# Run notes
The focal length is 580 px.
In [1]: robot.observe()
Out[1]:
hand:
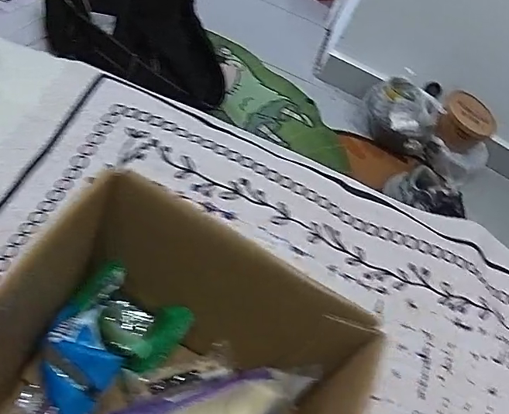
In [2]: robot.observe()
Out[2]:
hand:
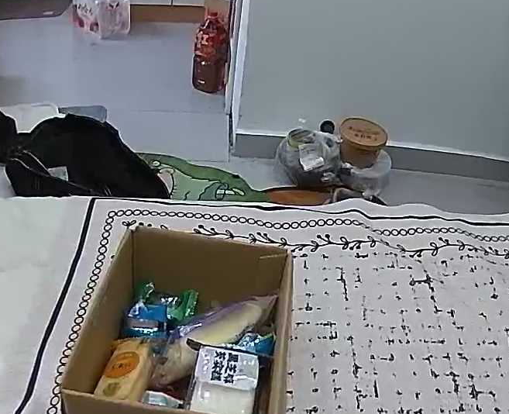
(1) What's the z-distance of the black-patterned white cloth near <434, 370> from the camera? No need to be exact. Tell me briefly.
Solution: 0.51m.
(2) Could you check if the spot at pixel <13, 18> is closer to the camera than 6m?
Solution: Yes
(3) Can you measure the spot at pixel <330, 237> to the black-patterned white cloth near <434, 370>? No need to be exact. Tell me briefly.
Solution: About 0.21m apart.
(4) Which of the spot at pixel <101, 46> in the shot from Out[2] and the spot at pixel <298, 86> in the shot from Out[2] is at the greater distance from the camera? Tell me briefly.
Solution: The spot at pixel <101, 46> in the shot from Out[2] lies farther out.
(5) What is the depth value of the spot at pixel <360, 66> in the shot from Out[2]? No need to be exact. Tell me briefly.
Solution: Depth: 1.53m.
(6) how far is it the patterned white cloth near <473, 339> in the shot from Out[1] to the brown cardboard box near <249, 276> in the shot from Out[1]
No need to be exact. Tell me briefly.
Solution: approx 0.20m
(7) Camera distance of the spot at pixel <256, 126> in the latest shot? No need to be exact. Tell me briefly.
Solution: I'd say 1.64m.
